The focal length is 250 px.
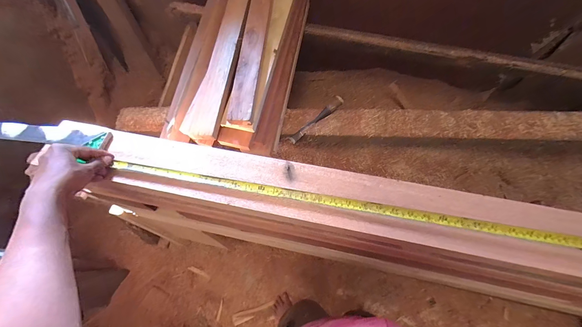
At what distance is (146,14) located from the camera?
1485mm

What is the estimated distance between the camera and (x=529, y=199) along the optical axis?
1.227 metres

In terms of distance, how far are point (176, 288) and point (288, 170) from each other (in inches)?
45.42

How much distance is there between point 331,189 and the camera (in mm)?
445

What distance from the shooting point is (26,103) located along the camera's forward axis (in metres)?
1.205

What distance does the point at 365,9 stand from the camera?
1.123 m

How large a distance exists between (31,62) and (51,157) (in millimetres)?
1321

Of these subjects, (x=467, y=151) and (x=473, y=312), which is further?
(x=473, y=312)

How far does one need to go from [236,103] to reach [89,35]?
1.299 meters

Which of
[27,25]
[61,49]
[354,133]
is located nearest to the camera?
[354,133]

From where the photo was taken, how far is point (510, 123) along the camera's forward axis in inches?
34.21

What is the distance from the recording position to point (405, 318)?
1.246 m

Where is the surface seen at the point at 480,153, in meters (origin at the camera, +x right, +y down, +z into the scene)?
(0.854, -0.045, 1.119)

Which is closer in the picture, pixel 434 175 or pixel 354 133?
pixel 354 133

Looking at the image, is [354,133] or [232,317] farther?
[232,317]

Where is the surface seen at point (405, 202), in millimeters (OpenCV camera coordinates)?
(198, 68, 433)

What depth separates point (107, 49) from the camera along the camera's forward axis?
1.508m

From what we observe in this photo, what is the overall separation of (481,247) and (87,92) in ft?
6.452

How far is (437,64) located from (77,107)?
6.897 feet

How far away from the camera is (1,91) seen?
1104mm

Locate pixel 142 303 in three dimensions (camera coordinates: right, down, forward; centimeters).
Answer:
(-70.1, 66.0, 117.6)

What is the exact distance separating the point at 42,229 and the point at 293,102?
4.636 ft

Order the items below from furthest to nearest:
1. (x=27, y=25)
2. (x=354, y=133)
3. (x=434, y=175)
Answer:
(x=27, y=25)
(x=434, y=175)
(x=354, y=133)
